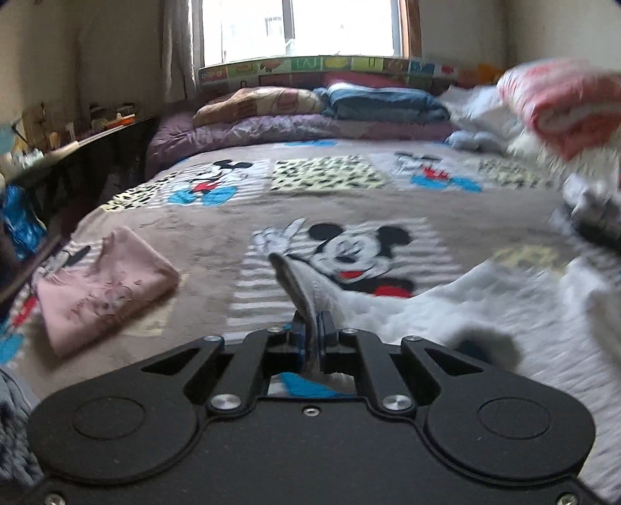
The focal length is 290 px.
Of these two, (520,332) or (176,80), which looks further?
(176,80)

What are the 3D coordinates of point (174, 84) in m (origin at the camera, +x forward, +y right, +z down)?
(1.221, -0.723, -0.874)

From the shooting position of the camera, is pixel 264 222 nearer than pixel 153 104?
Yes

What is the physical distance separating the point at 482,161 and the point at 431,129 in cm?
34.5

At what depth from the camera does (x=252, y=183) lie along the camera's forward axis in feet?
2.181

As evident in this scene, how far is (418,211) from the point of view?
19.26 inches

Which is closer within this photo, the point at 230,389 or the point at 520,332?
the point at 230,389

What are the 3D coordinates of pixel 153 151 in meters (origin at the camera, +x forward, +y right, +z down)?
(1.131, -0.721, -0.451)

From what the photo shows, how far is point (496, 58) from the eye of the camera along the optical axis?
1.272 metres

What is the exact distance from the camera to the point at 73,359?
23.1 cm

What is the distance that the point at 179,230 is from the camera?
486mm

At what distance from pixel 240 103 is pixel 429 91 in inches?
41.40

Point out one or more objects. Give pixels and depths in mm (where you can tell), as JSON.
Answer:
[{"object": "folded pink garment", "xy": [101, 288], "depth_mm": 304}, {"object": "bed", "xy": [217, 241], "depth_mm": 444}, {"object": "white garment", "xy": [485, 323]}]

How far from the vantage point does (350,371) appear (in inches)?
3.84

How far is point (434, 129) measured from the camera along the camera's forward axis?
1.071m

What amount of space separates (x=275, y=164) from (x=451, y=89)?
1167mm

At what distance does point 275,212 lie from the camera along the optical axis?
528mm

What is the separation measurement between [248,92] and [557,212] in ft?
4.125
